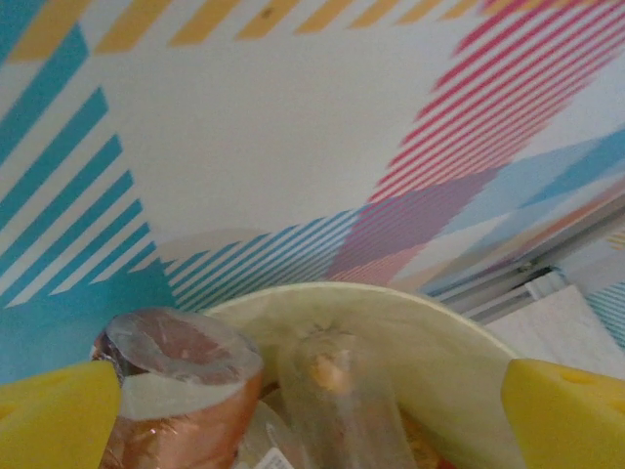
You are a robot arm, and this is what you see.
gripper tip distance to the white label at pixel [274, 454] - 0.140 m
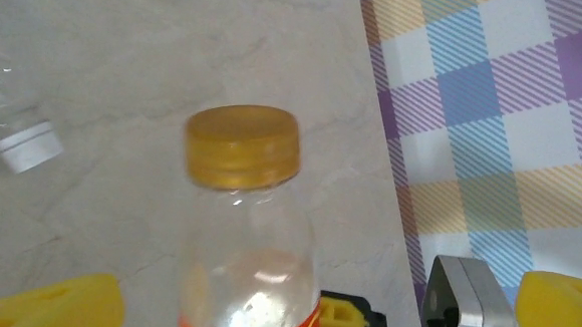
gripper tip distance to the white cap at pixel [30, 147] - 0.222 m
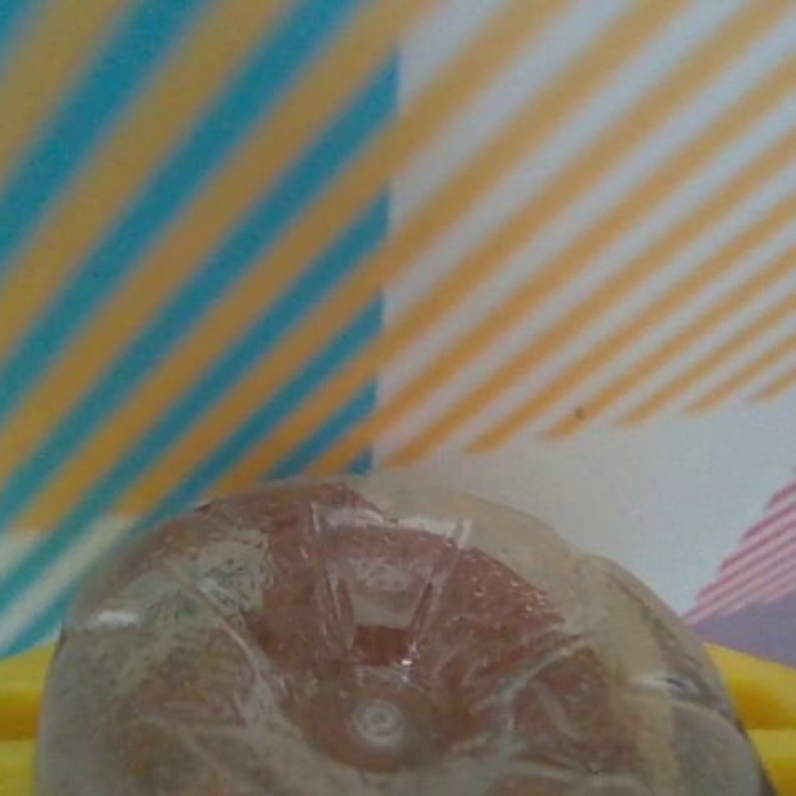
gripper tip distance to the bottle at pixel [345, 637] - 0.024 m
